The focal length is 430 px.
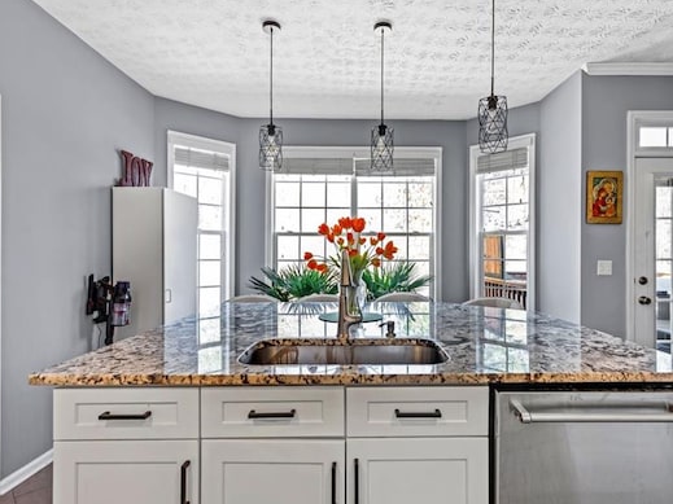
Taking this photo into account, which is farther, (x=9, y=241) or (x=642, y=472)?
(x=9, y=241)

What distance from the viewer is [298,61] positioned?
3.31 metres

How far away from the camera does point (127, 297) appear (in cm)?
322

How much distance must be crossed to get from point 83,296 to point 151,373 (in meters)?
2.18

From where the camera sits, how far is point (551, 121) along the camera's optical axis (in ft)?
12.4

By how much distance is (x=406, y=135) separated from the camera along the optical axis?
4635 mm

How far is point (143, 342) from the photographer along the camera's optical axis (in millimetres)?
1713

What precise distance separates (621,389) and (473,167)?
3.60 metres

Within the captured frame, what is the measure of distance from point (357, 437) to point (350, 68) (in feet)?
9.58

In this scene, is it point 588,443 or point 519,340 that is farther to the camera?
point 519,340

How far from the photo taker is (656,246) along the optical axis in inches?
126

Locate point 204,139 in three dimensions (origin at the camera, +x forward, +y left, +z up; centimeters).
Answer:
(439, 130, 112)

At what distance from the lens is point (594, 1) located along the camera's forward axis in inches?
95.8

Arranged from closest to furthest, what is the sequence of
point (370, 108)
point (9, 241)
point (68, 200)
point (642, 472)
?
point (642, 472) → point (9, 241) → point (68, 200) → point (370, 108)

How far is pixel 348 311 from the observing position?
197 centimetres

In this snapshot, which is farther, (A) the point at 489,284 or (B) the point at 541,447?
(A) the point at 489,284

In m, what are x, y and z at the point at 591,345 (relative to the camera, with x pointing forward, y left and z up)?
(1.55, -0.95, -0.35)

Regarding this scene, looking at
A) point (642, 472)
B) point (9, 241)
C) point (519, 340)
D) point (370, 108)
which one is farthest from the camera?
point (370, 108)

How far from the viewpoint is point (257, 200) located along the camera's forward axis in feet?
15.3

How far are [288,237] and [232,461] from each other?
3.52 m

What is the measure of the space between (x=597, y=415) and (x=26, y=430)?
293cm

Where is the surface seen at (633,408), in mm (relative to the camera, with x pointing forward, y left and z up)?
(1203, -861, -455)

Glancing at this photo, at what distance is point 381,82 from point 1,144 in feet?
8.59
